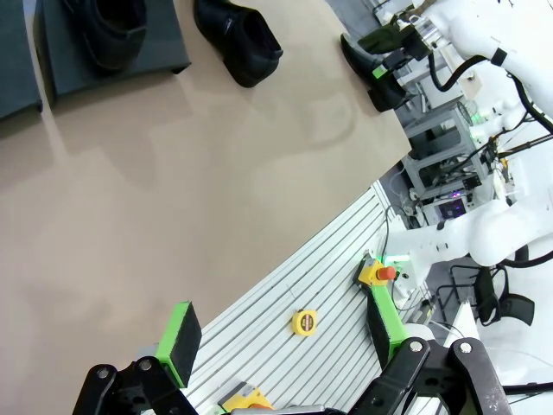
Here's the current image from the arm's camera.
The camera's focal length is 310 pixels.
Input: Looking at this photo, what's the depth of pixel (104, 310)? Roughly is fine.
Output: 35 centimeters.
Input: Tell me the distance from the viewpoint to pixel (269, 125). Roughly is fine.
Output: 59 centimeters.
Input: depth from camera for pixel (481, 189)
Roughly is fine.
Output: 240 centimeters.
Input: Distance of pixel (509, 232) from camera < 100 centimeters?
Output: Yes.
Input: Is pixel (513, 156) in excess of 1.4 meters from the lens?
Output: Yes.
